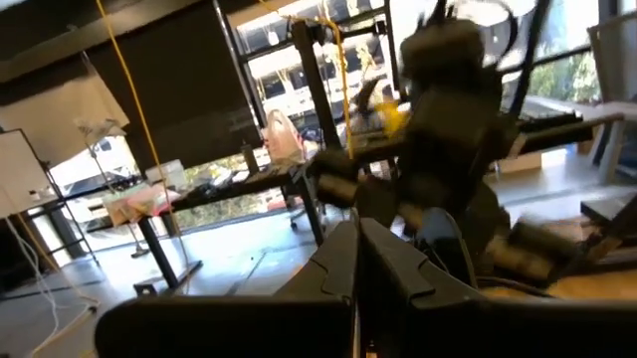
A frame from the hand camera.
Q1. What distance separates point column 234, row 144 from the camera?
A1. Maybe 134.2in.

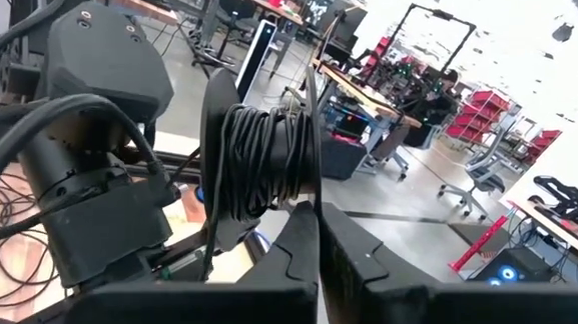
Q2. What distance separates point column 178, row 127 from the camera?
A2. Maybe 98.3in.

